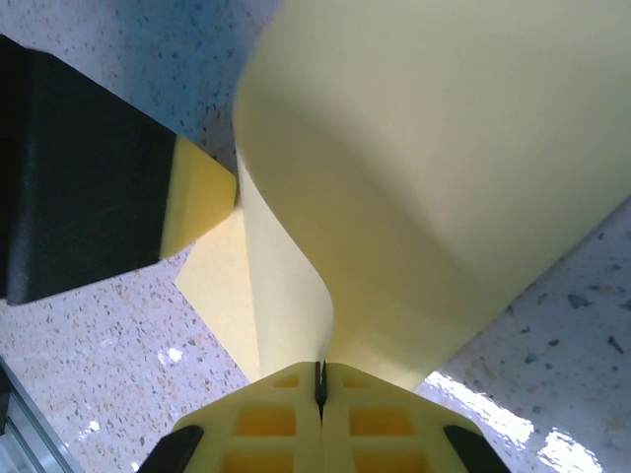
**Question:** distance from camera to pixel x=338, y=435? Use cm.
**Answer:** about 5.9 cm

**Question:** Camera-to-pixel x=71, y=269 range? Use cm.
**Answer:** about 9.6 cm

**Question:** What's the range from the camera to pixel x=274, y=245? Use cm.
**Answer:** about 13.4 cm

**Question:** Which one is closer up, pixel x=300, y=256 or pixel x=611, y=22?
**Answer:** pixel x=611, y=22

